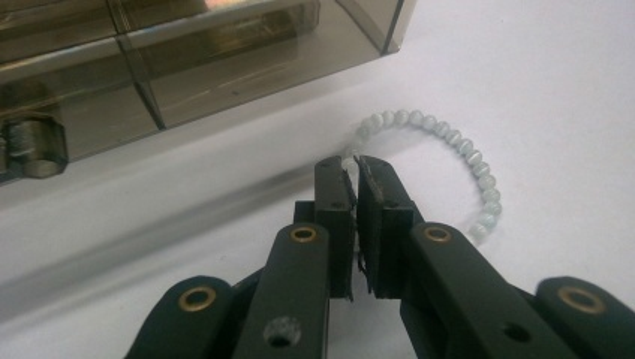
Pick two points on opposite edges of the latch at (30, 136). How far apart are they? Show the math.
Actual span ≈ 1.3 cm
Opposite edges: (28, 114), (35, 178)
Span in the image = √((35 − 28)² + (178 − 114)²) = 64 px
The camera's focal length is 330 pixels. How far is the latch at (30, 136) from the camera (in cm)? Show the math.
Depth = focal length × actual span ÷ span in the image = 330 × 1.3 ÷ 64 = 6.7 cm
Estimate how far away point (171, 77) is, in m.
0.08
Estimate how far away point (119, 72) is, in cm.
6.9
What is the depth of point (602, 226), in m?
0.12
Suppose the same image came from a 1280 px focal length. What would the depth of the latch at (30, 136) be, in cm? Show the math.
Depth = focal length × actual span ÷ span in the image = 1280 × 1.3 ÷ 64 = 26.0 cm
